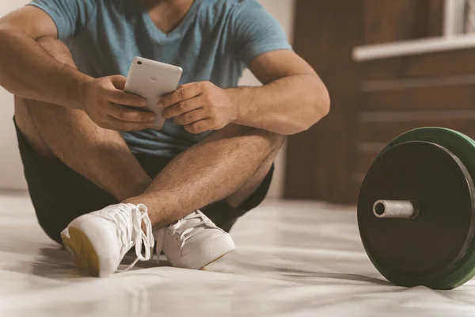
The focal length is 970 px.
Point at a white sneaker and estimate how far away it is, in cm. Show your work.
Location: (108, 238)
Endpoints: (68, 252), (150, 223)
Span in pixels = √((150 - 68)² + (252 - 223)²) = 87 px
Physical span ≈ 13.5 cm
Depth = focal length · physical span / span in pixels = 970 · 13.5 / 87 = 150.5 cm
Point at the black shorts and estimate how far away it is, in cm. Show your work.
Location: (86, 196)
Endpoints: (27, 182), (257, 204)
Span in pixels = √((257 - 27)² + (204 - 182)²) = 231 px
Physical span ≈ 43.4 cm
Depth = focal length · physical span / span in pixels = 970 · 43.4 / 231 = 182.2 cm
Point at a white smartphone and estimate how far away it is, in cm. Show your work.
Location: (152, 83)
Endpoints: (146, 59), (161, 127)
Span in pixels = √((161 - 146)² + (127 - 59)²) = 70 px
Physical span ≈ 11.2 cm
Depth = focal length · physical span / span in pixels = 970 · 11.2 / 70 = 155.2 cm
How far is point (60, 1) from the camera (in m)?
1.83
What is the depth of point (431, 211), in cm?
150.9
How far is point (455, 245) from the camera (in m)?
1.47
